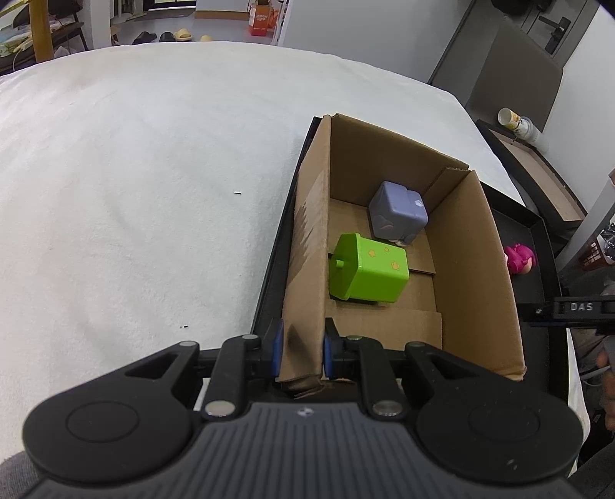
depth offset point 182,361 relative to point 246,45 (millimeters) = -429
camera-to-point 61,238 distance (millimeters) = 210
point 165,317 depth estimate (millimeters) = 207
